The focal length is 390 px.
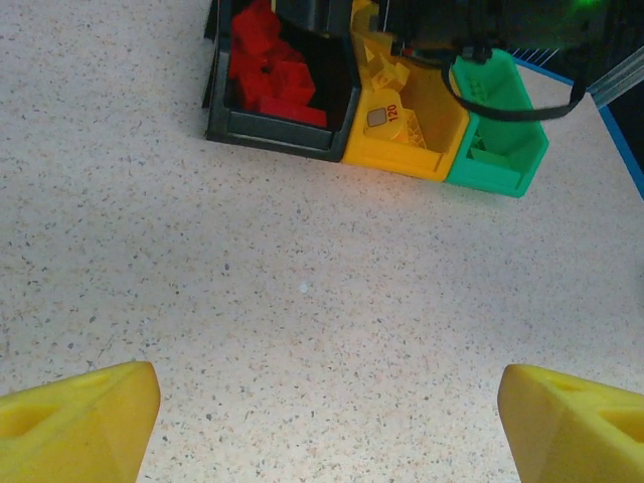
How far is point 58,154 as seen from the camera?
11.05 inches

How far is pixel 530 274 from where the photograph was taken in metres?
0.452

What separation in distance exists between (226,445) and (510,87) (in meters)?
0.486

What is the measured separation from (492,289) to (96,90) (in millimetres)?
416

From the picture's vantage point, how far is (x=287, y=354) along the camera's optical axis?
29.2cm

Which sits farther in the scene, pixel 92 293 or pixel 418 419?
pixel 418 419

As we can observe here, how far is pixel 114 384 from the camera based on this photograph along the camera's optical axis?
77 millimetres

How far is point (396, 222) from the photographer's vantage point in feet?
1.295

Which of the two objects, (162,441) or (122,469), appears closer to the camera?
(122,469)

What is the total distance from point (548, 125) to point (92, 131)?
2.118 ft

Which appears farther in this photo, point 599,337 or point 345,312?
point 599,337

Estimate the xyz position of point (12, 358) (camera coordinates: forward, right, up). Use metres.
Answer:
(0.222, -0.177, -0.067)

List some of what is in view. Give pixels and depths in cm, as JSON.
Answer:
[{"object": "green bin", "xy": [497, 171], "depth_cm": 42.9}, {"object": "yellow bin", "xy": [401, 156], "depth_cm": 37.7}]

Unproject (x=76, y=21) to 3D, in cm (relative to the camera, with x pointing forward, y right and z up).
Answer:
(33.2, -21.0, 18.8)

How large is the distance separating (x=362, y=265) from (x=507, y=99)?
297mm

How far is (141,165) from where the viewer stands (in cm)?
30.4

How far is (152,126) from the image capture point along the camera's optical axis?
32.2 cm

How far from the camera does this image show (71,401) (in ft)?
0.230
